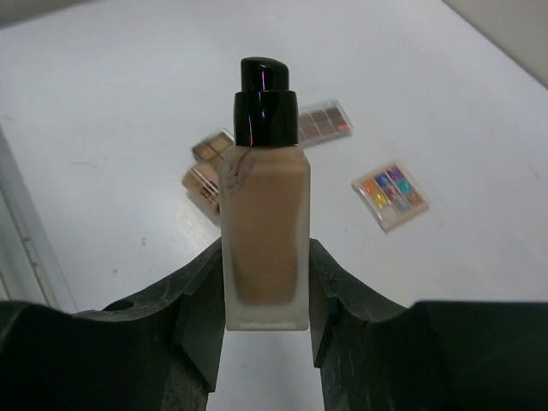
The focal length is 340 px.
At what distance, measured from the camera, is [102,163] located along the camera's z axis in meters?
0.393

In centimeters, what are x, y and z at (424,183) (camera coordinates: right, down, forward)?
(17.9, -2.5, 42.1)

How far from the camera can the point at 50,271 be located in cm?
33.7

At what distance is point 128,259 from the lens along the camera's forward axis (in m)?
0.349

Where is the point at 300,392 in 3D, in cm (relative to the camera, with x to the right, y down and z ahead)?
(1.7, 17.7, 31.1)

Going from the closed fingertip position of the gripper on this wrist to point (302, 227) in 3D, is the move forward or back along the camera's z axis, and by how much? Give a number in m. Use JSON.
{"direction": "back", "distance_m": 0.030}

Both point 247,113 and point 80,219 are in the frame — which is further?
point 80,219

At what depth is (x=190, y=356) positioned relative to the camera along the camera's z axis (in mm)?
79

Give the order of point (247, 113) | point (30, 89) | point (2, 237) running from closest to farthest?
1. point (247, 113)
2. point (2, 237)
3. point (30, 89)

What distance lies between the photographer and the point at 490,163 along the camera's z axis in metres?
0.445

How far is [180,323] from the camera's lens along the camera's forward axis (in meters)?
0.072

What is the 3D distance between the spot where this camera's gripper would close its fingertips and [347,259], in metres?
0.239

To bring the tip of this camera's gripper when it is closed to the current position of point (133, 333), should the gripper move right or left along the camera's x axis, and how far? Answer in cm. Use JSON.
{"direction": "left", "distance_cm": 1.7}

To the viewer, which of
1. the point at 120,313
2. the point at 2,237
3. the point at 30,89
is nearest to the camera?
the point at 120,313

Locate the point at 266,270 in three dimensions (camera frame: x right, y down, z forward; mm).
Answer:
(-5, 24, 121)

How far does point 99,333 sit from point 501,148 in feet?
1.756

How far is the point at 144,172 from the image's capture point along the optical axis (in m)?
0.393

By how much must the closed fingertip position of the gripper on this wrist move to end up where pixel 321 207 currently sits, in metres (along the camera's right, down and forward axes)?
(0.052, -0.014, 0.245)

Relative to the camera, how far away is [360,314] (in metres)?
0.068

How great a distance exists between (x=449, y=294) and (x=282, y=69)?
340 millimetres

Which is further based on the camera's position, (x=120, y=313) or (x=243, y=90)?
(x=243, y=90)

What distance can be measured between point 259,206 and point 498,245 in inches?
15.28

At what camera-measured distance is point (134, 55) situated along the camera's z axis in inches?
18.43

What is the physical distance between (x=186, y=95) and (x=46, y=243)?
24.1cm

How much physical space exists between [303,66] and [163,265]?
336 millimetres

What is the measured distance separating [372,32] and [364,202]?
0.309m

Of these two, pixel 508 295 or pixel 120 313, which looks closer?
pixel 120 313
